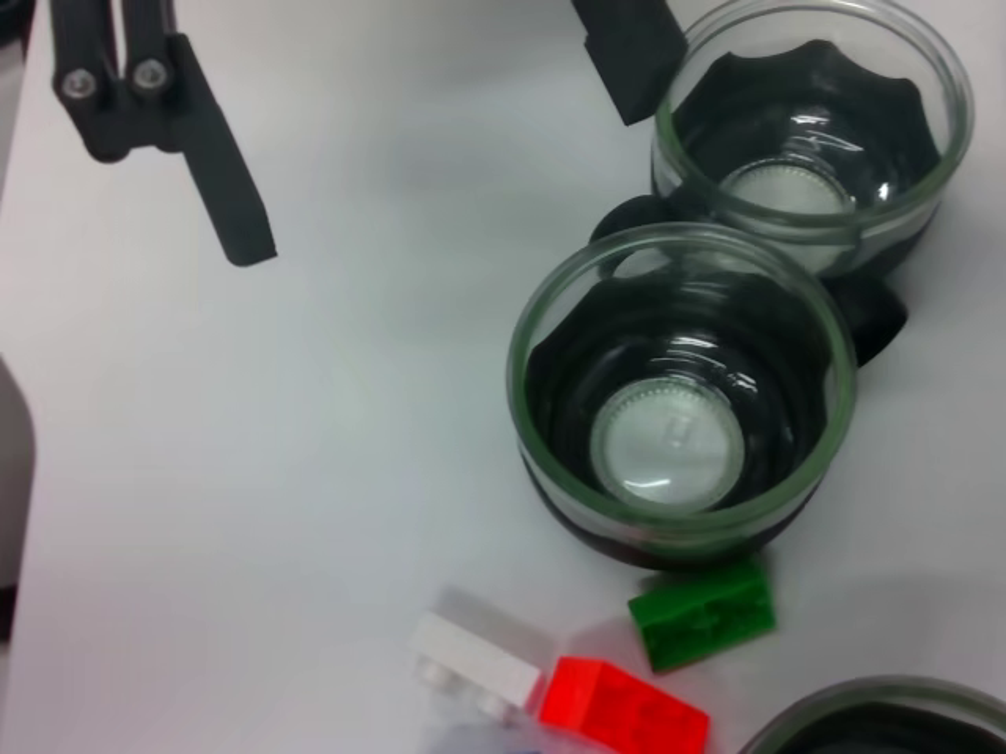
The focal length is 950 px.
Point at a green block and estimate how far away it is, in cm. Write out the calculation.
Pixel: (693, 619)
Edge pixels: (641, 637), (769, 590)
Span in pixels = √((769 - 641)² + (637 - 590)²) = 136 px
Physical span ≈ 3.1 cm
Depth = focal length · physical span / span in pixels = 950 · 3.1 / 136 = 21.7 cm
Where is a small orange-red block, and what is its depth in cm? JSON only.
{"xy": [594, 699], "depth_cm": 20.6}
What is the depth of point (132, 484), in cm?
26.2
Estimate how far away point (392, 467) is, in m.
0.26
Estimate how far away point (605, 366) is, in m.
0.25
